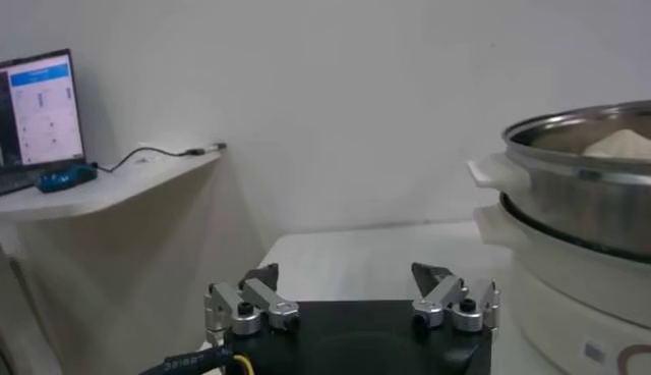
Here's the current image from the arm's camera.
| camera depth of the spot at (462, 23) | 58.3 cm |
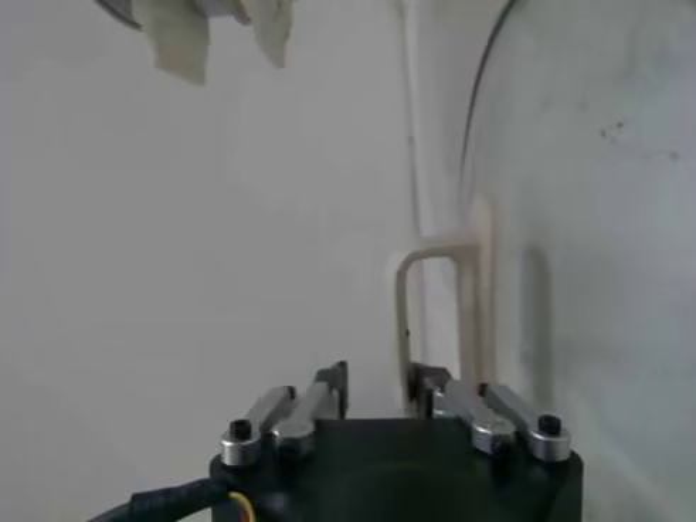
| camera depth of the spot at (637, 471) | 16.3 cm |
